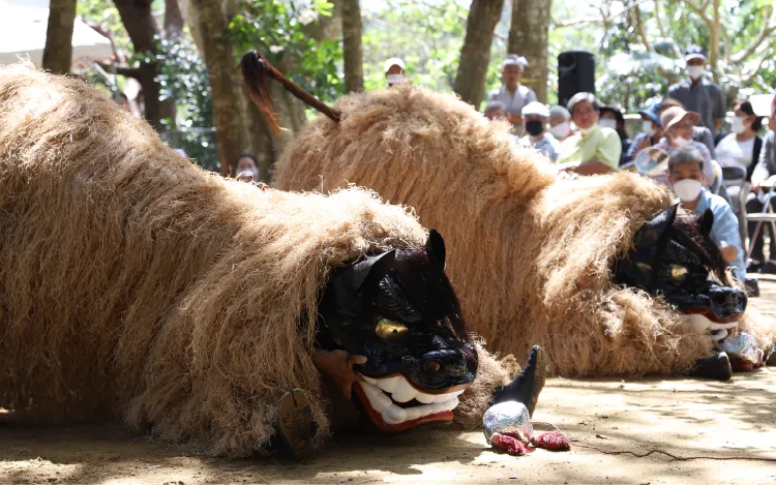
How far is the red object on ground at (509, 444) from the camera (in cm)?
427.7
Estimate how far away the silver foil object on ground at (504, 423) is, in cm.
439.1
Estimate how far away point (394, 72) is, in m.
9.953
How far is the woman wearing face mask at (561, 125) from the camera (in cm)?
1094.5
